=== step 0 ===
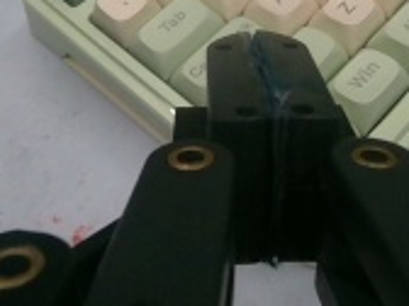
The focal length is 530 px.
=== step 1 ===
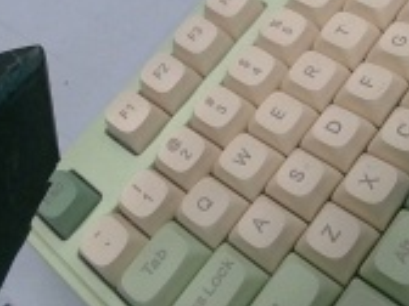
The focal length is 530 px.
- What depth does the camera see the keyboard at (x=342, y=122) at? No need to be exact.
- 16 centimetres
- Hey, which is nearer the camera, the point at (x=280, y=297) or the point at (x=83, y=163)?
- the point at (x=280, y=297)
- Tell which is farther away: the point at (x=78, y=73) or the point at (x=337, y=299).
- the point at (x=78, y=73)
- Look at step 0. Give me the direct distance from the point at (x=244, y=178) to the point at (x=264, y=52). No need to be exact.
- 3 centimetres
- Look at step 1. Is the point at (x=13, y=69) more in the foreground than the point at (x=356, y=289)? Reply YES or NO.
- YES
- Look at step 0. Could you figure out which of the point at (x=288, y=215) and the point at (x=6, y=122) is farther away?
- the point at (x=6, y=122)
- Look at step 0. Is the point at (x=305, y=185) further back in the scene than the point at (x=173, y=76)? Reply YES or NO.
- NO
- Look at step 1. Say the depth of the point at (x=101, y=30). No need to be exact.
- 28 centimetres
